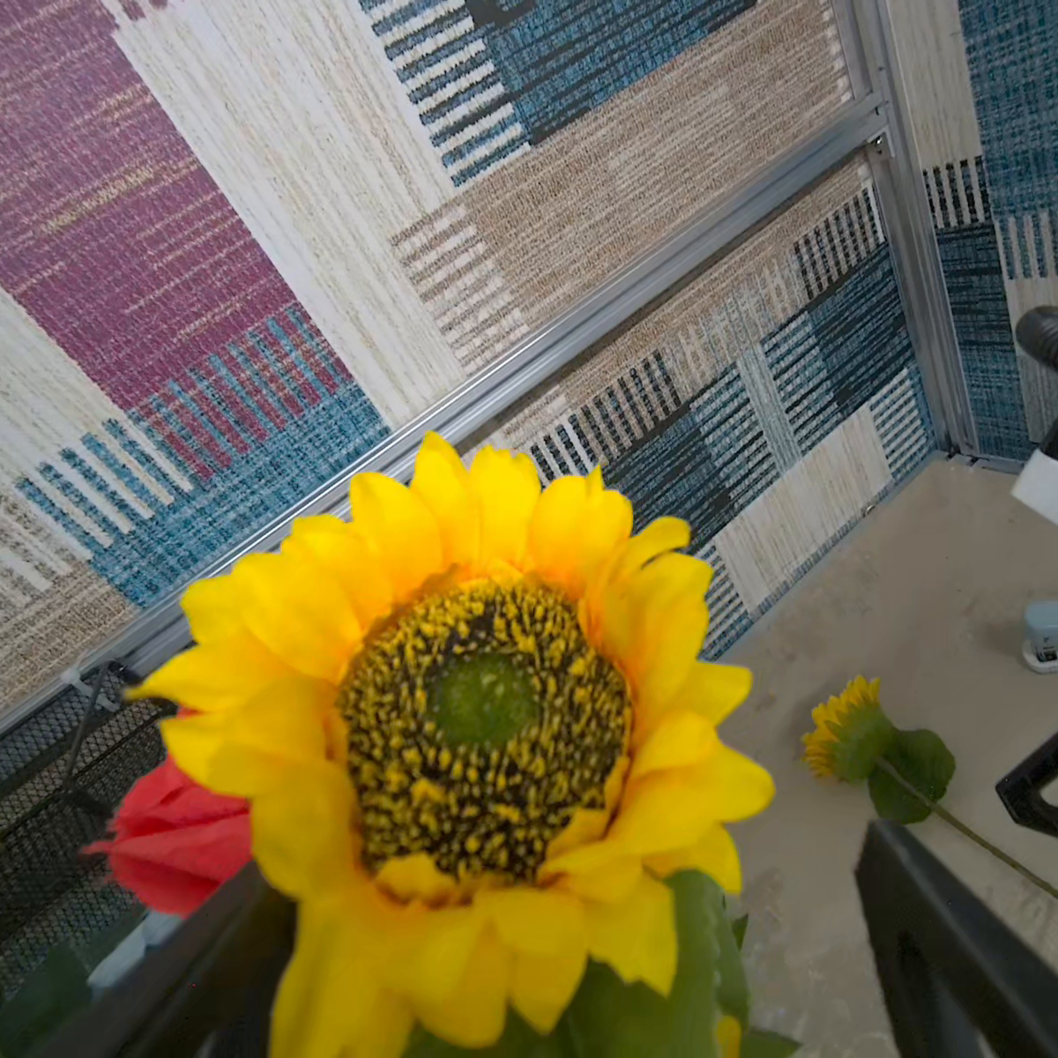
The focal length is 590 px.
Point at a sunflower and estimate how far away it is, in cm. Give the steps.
Location: (854, 733)
Edge pixels: (805, 746), (887, 719)
Size in the image = √((887 − 805)² + (746 − 719)²) = 86 px
True size ≈ 7.1 cm
Depth = focal length × true size ÷ size in the image = 590 × 7.1 ÷ 86 = 48.7 cm
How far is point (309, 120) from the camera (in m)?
0.400
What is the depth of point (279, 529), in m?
0.449
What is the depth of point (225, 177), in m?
0.387
